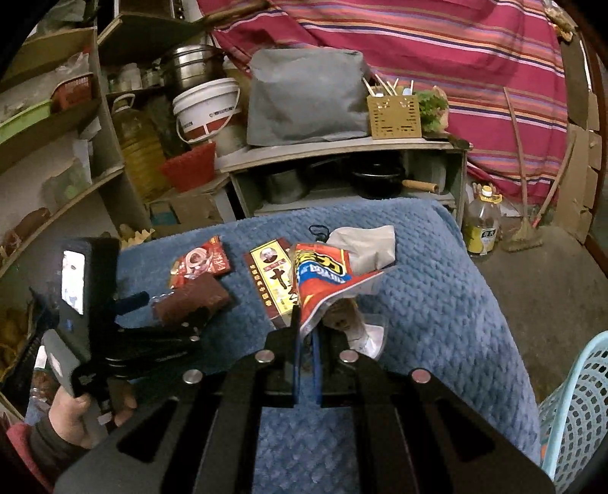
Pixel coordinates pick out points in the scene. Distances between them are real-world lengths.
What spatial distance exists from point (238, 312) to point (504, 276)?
1.058 meters

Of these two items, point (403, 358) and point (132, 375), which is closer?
point (132, 375)

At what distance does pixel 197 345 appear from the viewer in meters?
0.163

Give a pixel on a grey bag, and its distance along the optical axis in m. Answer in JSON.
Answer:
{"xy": [304, 103], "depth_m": 0.621}

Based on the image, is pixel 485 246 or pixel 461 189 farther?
pixel 485 246

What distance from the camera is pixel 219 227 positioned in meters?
0.402

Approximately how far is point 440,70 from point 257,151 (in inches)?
33.96

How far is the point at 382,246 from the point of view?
0.246 m

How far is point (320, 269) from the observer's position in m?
0.128

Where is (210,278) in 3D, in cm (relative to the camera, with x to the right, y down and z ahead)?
(-11.6, 3.6, 27.1)

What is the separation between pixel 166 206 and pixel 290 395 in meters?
0.813

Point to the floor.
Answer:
(551, 285)

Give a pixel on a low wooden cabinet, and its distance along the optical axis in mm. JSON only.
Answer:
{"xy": [342, 167], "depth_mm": 781}

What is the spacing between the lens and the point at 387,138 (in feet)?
1.951

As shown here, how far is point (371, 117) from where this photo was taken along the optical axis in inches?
22.54

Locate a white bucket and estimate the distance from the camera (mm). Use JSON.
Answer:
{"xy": [207, 110], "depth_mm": 731}

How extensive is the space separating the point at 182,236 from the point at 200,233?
0.145ft

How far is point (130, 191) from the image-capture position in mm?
643

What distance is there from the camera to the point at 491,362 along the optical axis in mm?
127

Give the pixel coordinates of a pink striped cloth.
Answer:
(437, 57)

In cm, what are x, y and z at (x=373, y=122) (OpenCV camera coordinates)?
(19.7, -36.4, 58.0)

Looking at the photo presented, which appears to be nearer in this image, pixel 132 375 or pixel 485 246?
pixel 132 375
